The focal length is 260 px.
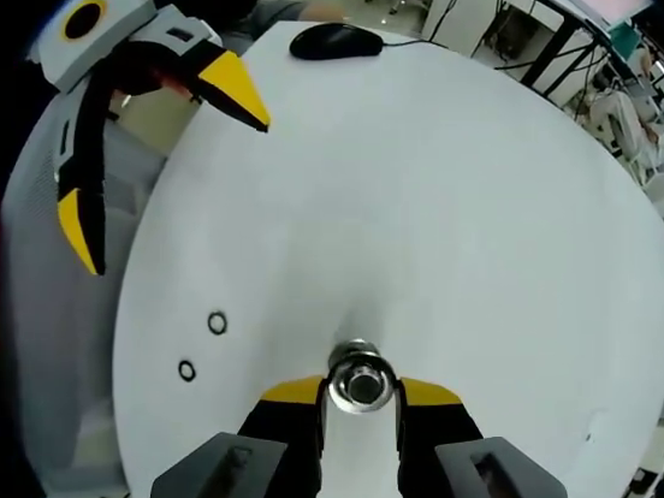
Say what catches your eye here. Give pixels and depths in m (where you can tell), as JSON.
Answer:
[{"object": "black mouse", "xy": [333, 41]}, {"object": "large washer", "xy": [226, 322], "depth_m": 0.178}]

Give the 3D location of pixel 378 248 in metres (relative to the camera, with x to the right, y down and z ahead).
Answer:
(0.035, -0.001, 0.189)

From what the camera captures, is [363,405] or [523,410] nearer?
[363,405]

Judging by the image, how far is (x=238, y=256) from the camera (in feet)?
0.621

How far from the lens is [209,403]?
16.3 centimetres

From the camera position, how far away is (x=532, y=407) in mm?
152

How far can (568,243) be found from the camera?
188 mm

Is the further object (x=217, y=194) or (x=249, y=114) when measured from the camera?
(x=217, y=194)

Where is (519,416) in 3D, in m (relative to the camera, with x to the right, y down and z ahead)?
(0.173, 0.155, 0.151)

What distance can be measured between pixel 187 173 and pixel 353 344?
0.212 m

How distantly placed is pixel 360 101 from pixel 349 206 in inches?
4.62

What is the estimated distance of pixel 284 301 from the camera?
18.1 cm

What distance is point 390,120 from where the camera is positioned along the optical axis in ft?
0.711

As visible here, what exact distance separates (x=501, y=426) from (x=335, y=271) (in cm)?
20.9

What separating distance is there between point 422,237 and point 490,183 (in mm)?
95

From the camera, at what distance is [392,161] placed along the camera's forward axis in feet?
0.675

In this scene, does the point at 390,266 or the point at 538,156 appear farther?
the point at 538,156

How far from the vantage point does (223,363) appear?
0.171m
